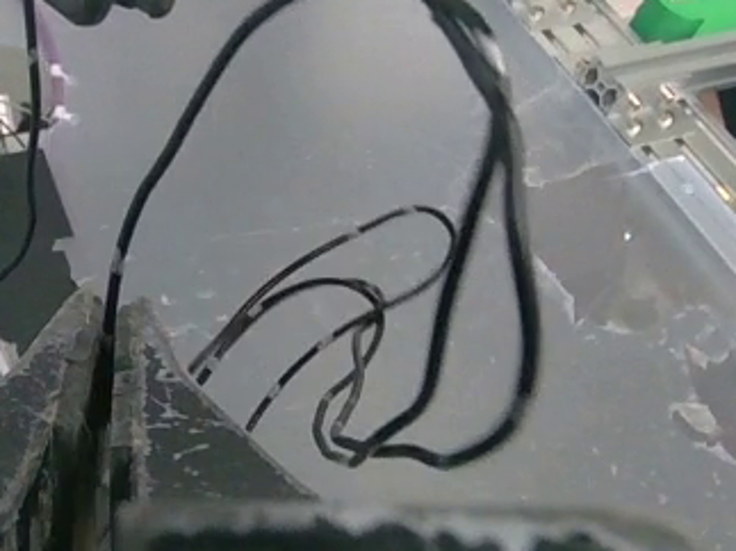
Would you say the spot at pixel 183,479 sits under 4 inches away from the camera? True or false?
True.

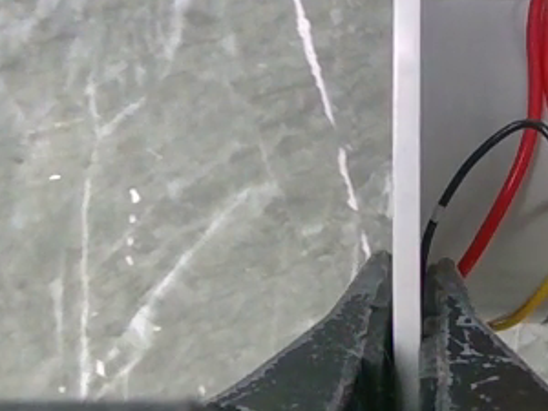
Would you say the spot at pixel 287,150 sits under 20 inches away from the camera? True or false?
True.

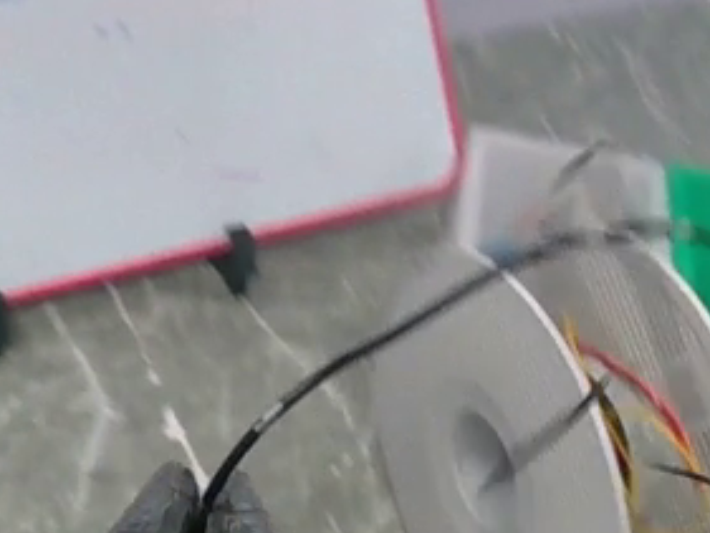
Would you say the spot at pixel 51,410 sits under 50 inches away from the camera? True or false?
True.

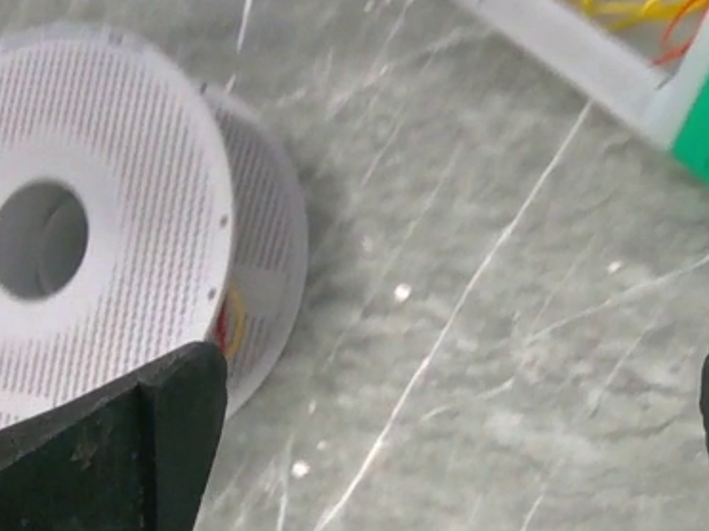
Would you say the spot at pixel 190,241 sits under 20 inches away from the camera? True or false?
True.

